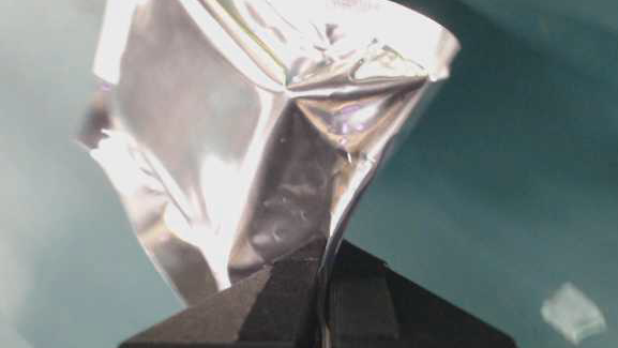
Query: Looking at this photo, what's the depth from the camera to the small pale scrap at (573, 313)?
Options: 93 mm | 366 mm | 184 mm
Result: 184 mm
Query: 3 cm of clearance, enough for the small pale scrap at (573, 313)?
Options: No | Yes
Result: Yes
